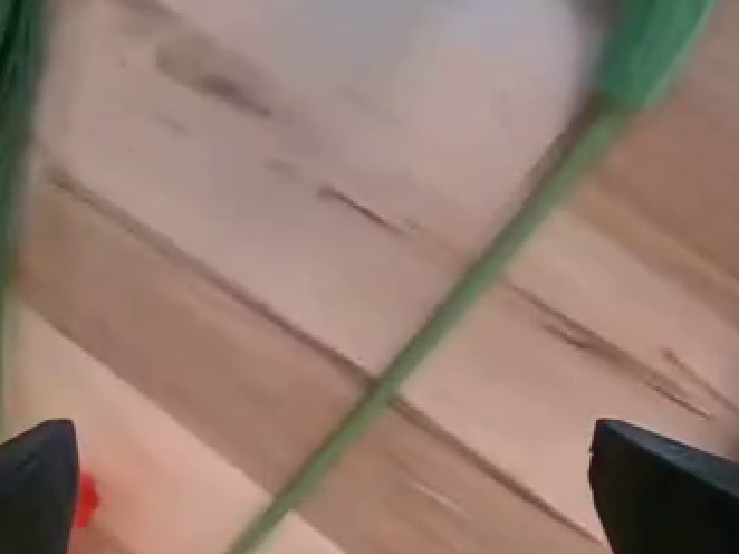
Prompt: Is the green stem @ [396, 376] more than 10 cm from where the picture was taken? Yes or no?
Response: Yes.

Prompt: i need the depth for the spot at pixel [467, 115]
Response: Roughly 15.8 cm.

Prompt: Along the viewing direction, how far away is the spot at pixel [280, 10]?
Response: Roughly 16.1 cm.

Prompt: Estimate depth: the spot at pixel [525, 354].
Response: Roughly 16.5 cm.

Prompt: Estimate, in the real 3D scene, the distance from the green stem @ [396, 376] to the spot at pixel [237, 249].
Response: Roughly 4.9 cm.

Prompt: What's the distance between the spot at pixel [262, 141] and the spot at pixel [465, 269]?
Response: Roughly 5.5 cm.

